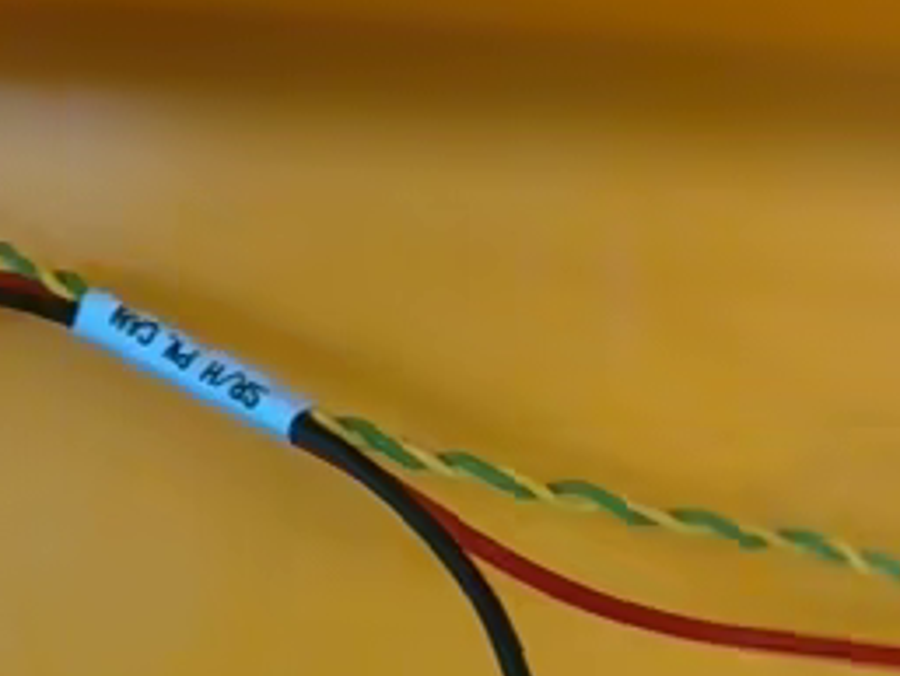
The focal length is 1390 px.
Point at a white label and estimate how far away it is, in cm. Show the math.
Location: (106, 323)
Opposite edges: (78, 306), (292, 419)
Size in the image = sqrt((292 - 78)^2 + (419 - 306)^2) = 242 px
Actual size: about 2.4 cm
Distance = focal length * actual size / size in the image = 1390 * 2.4 / 242 = 13.8 cm
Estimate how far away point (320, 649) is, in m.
0.146
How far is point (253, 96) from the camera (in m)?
0.135
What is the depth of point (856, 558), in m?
0.143
